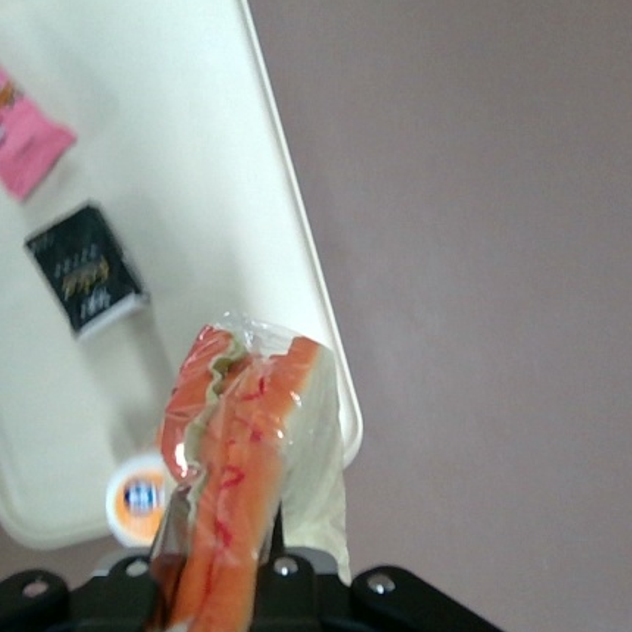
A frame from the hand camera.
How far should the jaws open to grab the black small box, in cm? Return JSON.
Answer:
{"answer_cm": 5.1}
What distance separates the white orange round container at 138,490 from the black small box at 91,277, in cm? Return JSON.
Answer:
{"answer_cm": 13.7}
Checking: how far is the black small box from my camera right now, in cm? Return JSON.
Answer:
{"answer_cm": 36.2}
